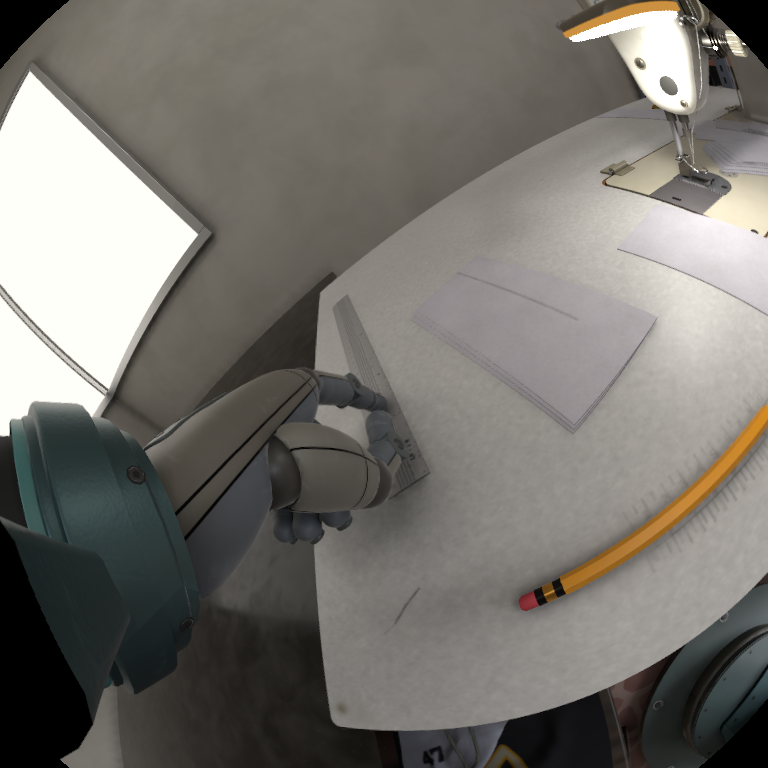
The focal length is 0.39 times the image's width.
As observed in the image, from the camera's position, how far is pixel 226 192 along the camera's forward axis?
22.63 inches

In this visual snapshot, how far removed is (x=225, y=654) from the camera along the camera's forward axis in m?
0.200

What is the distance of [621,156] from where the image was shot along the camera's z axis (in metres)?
0.201

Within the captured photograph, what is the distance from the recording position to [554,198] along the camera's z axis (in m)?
0.234

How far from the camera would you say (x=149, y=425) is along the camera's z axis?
97.4 cm

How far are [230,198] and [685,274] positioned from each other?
85.0 cm

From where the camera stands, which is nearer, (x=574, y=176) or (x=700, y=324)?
(x=700, y=324)

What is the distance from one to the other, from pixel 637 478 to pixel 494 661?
0.305ft

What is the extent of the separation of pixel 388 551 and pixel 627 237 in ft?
0.859

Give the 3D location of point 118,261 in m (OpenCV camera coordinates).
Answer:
(-0.788, -0.364, 0.586)

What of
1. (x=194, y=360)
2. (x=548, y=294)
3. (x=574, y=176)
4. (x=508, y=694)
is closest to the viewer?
(x=508, y=694)

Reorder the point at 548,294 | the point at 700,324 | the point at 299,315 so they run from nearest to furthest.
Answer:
1. the point at 700,324
2. the point at 548,294
3. the point at 299,315

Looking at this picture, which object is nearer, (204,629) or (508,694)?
(508,694)

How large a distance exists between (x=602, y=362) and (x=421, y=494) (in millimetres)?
117

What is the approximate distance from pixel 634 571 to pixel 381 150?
0.829m

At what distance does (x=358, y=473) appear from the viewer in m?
0.094

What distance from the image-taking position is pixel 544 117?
0.522 meters

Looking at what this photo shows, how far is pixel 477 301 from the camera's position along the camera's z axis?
0.212m

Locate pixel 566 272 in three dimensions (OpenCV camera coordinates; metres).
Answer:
(0.128, -0.078, 0.173)

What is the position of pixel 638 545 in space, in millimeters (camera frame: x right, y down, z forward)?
(90, 57, 67)

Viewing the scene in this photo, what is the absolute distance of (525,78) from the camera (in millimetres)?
443

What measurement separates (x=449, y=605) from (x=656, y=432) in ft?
0.384

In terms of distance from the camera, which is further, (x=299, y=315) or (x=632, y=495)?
(x=299, y=315)
